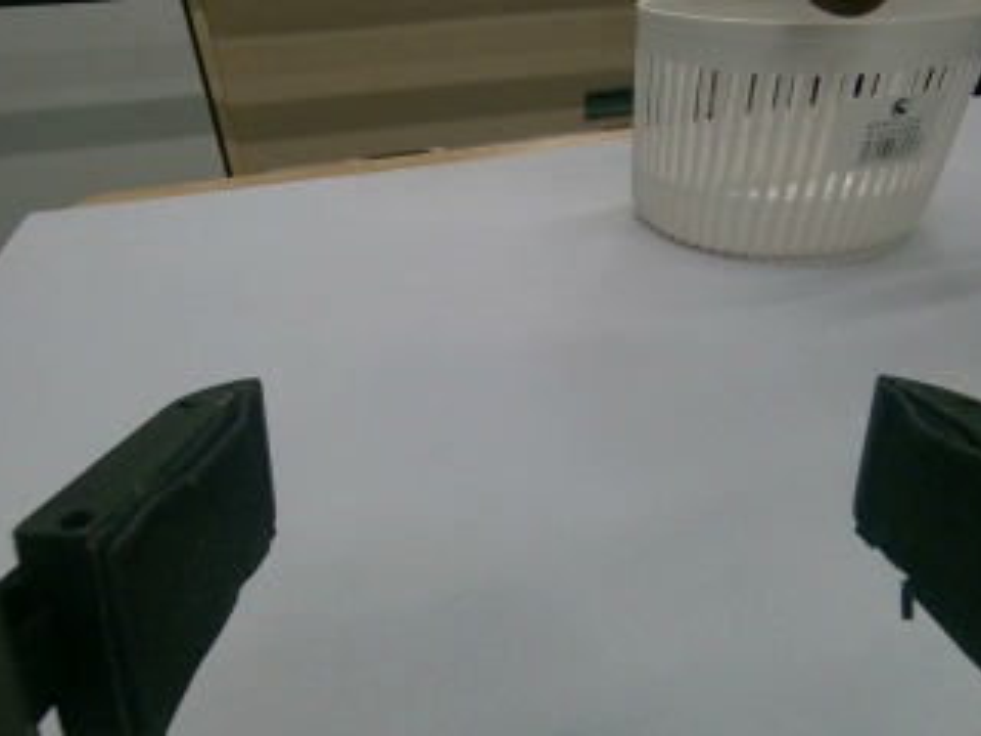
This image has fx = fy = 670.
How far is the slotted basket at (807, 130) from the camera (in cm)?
28.9
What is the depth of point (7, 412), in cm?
23.2
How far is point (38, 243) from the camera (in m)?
0.36
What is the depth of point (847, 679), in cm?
14.3
